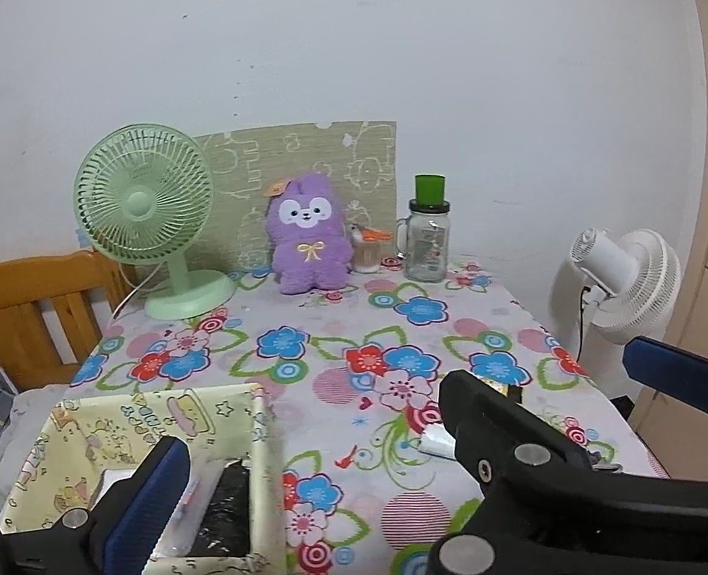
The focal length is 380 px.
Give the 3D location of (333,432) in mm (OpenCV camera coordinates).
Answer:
(-19, 145, 359)

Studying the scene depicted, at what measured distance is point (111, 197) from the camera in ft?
1.452

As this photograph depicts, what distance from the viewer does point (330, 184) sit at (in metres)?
0.725

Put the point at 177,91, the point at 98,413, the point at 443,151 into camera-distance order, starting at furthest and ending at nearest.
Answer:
the point at 443,151 → the point at 177,91 → the point at 98,413

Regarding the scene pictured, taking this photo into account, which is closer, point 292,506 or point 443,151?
point 292,506

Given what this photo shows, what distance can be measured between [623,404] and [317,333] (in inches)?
56.14

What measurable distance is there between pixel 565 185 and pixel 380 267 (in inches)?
20.49

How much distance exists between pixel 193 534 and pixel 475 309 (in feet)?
1.672

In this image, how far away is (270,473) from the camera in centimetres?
21.9

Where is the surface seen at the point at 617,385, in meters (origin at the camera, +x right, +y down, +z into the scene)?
(1.043, 0.343, 1.177)

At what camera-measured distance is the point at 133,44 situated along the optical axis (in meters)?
0.527

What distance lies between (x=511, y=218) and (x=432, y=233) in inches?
11.63

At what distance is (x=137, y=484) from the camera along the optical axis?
7.7 centimetres

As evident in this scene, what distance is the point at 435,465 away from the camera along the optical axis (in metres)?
0.316

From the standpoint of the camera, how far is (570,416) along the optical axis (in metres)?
0.359

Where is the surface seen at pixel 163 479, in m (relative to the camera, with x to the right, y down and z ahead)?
(-0.053, 0.052, 0.086)

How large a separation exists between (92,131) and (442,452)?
0.816 m

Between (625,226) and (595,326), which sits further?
(625,226)

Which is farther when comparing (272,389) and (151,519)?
(272,389)

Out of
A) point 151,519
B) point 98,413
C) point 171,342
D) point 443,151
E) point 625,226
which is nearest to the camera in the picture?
point 151,519

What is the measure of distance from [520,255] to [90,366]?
92.2cm

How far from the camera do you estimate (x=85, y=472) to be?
0.248 meters

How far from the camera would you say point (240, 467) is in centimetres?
27.7
